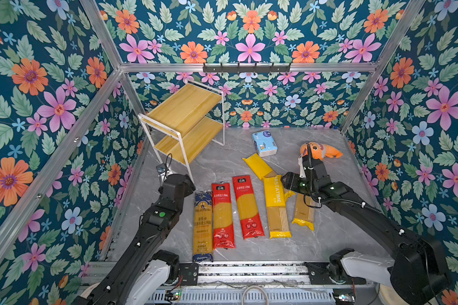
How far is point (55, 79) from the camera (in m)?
0.646
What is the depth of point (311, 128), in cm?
126.0
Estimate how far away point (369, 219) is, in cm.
50.1
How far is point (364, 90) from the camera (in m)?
1.029
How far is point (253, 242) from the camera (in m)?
0.833
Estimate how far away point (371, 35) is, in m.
0.849
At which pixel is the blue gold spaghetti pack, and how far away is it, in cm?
(203, 232), 83.5 cm
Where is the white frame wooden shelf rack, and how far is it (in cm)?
(190, 118), 81.5 cm
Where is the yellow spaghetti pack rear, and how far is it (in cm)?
(263, 170), 102.7 cm
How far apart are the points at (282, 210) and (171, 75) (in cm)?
82.1
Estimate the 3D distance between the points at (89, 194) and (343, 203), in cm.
90.4
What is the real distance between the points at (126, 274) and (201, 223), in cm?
42.7
